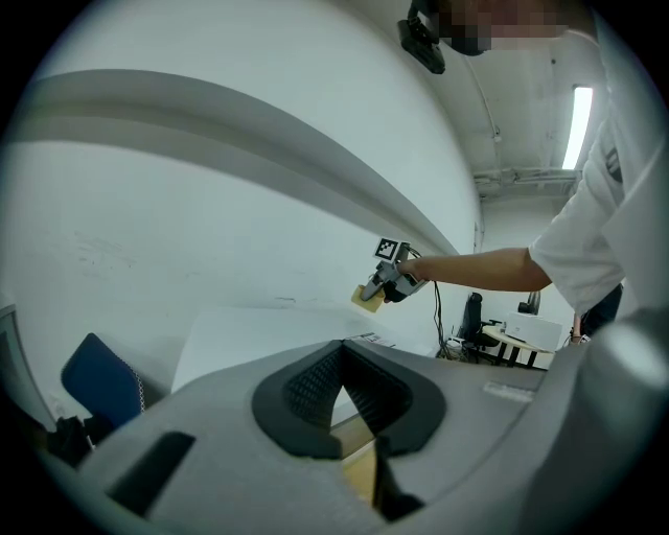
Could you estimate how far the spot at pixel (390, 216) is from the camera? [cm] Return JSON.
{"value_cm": 83.3}
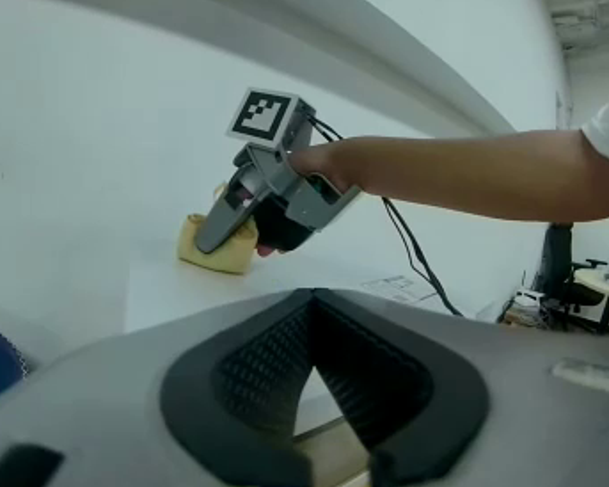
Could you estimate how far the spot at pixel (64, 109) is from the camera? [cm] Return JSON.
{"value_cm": 31.7}
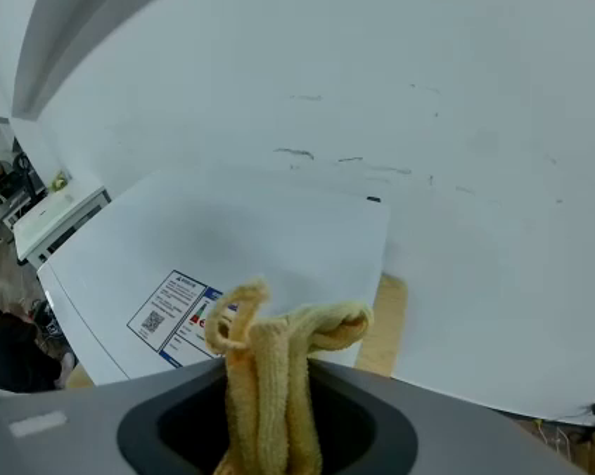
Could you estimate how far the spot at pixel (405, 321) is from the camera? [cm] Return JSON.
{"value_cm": 55.9}
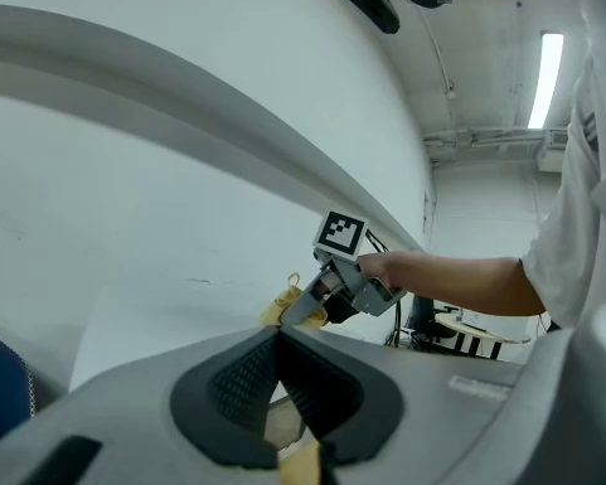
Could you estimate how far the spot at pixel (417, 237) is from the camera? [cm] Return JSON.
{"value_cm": 207.8}
